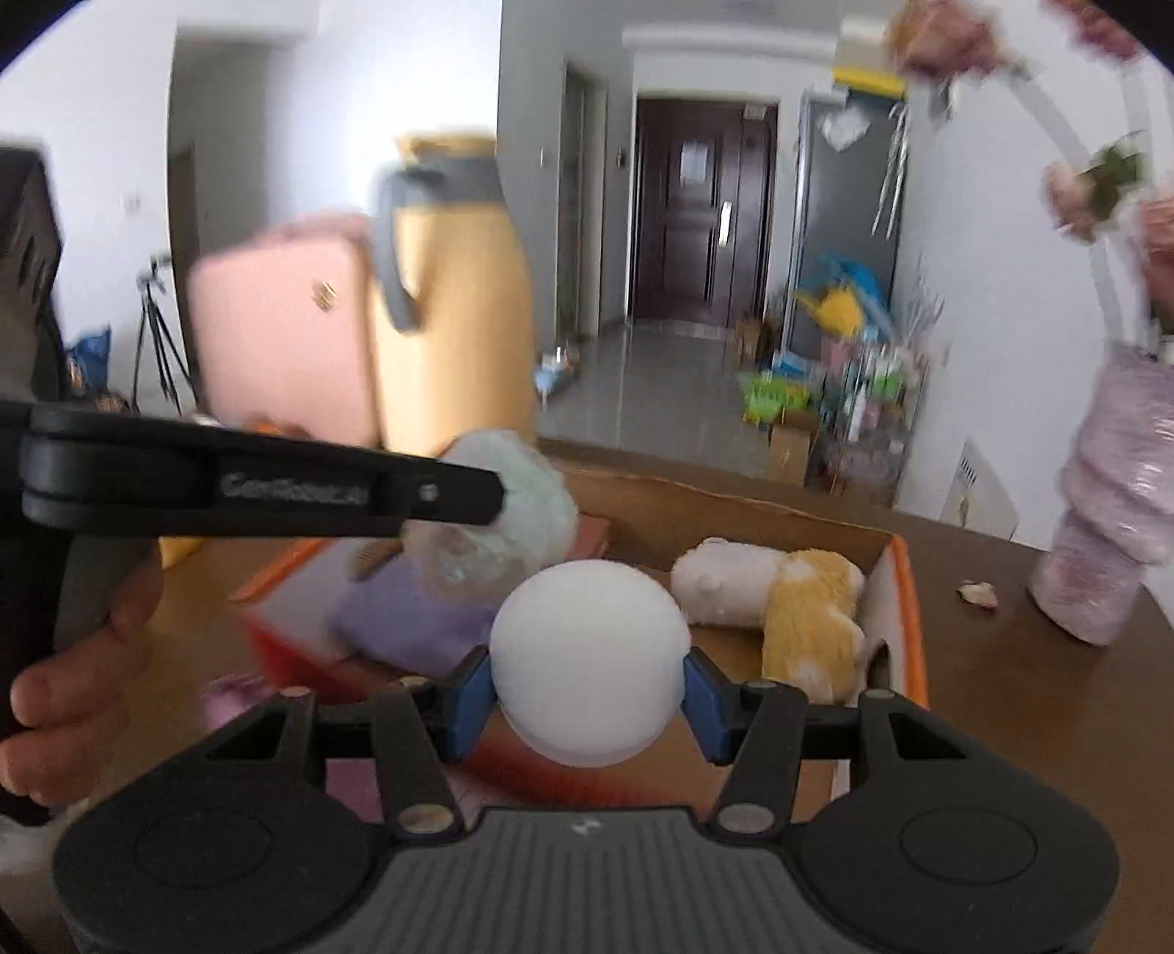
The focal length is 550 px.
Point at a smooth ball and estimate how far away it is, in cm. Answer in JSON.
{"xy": [588, 643], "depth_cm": 12.0}
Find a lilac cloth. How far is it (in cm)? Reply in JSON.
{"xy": [389, 617], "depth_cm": 29.3}
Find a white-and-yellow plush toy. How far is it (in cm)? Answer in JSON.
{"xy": [813, 643], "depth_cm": 26.9}
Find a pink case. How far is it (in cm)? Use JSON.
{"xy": [279, 306], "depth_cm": 45.4}
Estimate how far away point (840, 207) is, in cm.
219.3
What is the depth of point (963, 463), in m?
1.141
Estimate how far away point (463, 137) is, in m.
0.324
